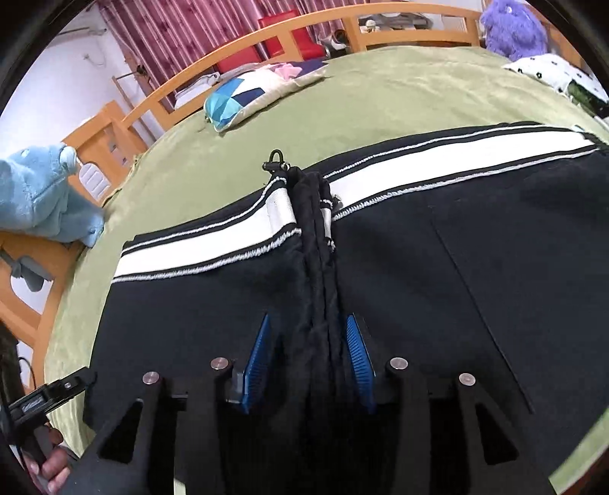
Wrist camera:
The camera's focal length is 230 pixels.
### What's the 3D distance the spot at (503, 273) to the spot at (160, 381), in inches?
7.0 inches

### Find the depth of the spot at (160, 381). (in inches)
2.5 inches

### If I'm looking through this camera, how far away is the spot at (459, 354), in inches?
3.7 inches

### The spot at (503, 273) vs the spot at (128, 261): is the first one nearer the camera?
Yep

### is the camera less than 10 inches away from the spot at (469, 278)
Yep

